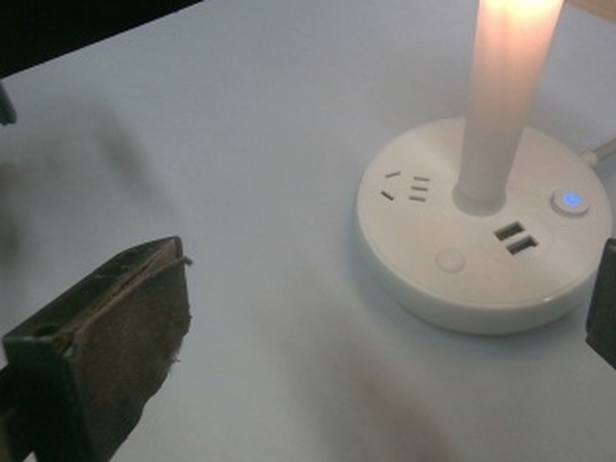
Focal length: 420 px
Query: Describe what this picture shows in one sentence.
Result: A round lamp base with power sockets, USB ports and a glowing upright stem stands on a pale surface, with dark gripper fingers at the left and right edges.
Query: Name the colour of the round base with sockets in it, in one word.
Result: White
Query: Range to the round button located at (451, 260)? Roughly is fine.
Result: 17 centimetres
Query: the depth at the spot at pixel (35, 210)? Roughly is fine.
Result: 28 centimetres
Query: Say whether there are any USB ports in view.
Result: Yes, there are two.
